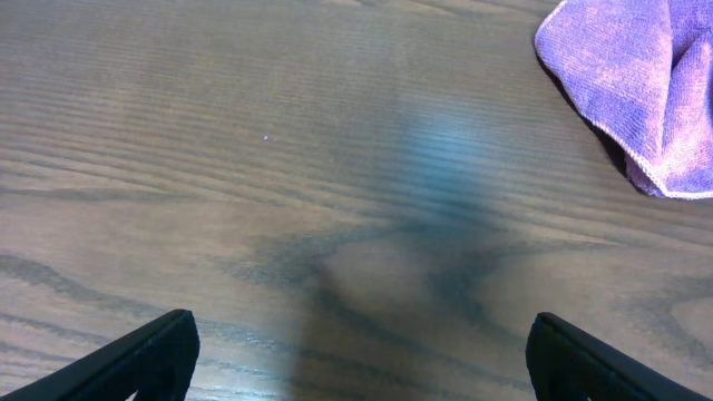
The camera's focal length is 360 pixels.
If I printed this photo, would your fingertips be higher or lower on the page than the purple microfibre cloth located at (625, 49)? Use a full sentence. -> In the photo, the fingertips appear lower than the purple microfibre cloth located at (625, 49).
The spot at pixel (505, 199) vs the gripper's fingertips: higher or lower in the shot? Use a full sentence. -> In the shot, the spot at pixel (505, 199) appears higher than the gripper's fingertips.
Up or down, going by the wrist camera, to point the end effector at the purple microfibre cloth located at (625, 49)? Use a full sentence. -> For the fingers to point right at the purple microfibre cloth located at (625, 49), the wrist-cam view says move up.
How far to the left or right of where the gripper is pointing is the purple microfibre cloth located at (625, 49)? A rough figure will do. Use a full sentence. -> The lateral shift required before the jaws line up with the purple microfibre cloth located at (625, 49) is 180 millimetres right.
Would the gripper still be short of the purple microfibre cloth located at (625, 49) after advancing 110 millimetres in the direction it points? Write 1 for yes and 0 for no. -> 1
